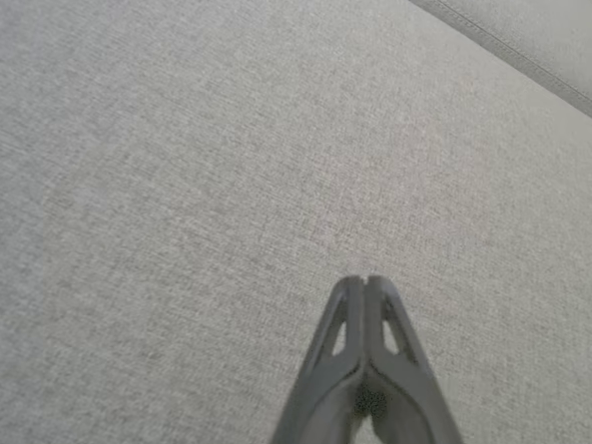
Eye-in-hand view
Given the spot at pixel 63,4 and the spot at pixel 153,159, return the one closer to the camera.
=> spot at pixel 153,159
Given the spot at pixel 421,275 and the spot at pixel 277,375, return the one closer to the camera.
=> spot at pixel 277,375
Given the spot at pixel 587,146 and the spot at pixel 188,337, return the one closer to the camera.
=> spot at pixel 188,337
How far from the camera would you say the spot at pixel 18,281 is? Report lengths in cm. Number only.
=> 14.5
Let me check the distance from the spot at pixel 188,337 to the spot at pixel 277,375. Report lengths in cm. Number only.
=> 3.0
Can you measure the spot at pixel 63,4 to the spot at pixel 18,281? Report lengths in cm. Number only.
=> 13.0
